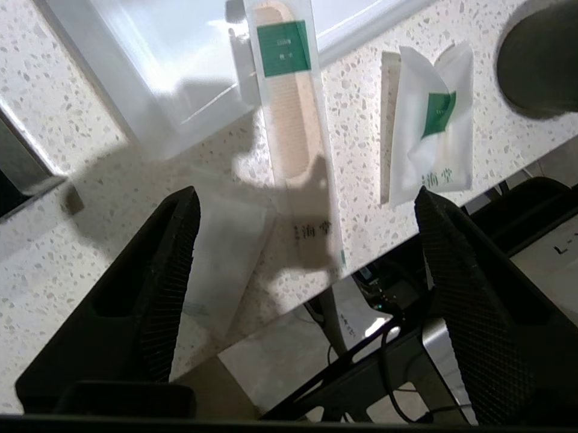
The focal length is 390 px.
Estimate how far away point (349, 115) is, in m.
0.25
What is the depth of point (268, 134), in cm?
24.2
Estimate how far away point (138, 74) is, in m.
0.23
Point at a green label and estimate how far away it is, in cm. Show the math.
Pixel: (283, 38)
Edges: (261, 52), (307, 44)
Size in pixels = sqrt((307 - 261)**2 + (52 - 44)**2) = 47 px
True size ~ 2.8 cm
Distance from the camera = focal length * true size / size in pixels = 390 * 2.8 / 47 = 23.2 cm
